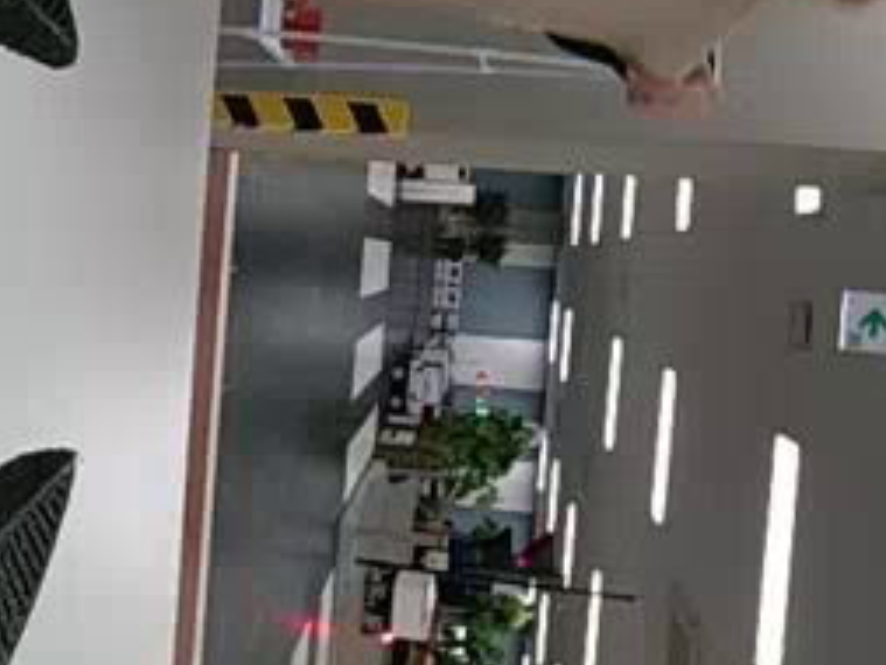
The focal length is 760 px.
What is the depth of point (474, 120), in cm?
214.0
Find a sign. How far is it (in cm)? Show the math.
Position in the image: (877, 313)
Endpoints: (873, 351), (878, 295)
Size in pixels = √((878 − 873)² + (351 − 295)²) = 56 px
Actual size ≈ 21.3 cm
Distance from the camera = focal length × actual size ÷ size in pixels = 760 × 21.3 ÷ 56 = 289.1 cm
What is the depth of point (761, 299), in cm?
448.1
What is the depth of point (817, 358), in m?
3.682
